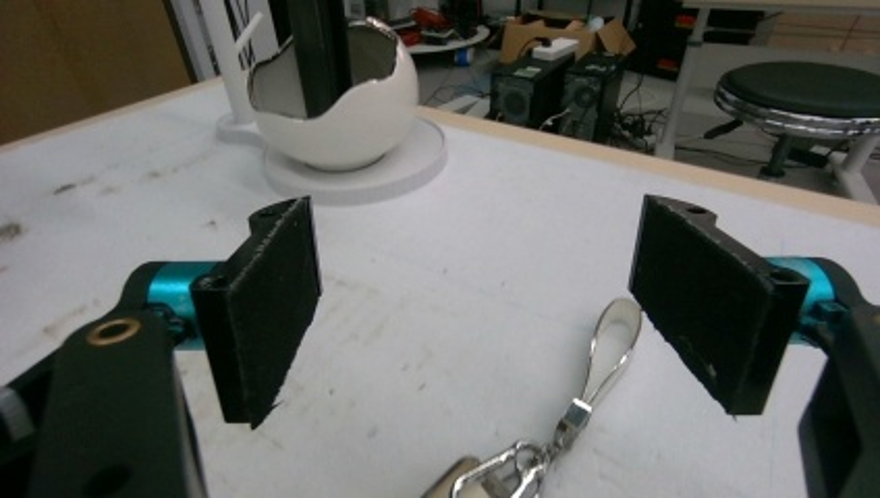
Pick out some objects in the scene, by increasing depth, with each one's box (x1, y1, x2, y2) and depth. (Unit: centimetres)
- silver keychain: [423, 299, 641, 498], 17.5 cm
- white cracked egg bowl: [247, 19, 417, 172], 32.9 cm
- white round base: [266, 118, 446, 205], 39.3 cm
- white round base: [216, 114, 264, 147], 45.6 cm
- black round stool: [714, 62, 880, 178], 84.5 cm
- black computer tower: [490, 54, 575, 129], 154.7 cm
- black computer tower: [558, 54, 625, 143], 159.9 cm
- cardboard box: [500, 12, 635, 64], 243.0 cm

